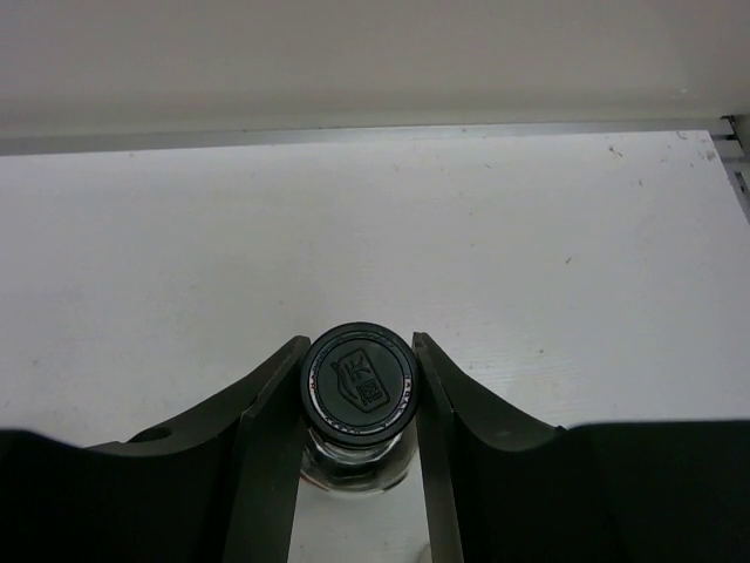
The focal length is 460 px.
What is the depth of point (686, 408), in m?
0.37
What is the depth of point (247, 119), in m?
0.45
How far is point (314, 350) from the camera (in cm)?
11.7
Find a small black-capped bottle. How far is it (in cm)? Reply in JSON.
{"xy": [360, 374], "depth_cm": 11.4}
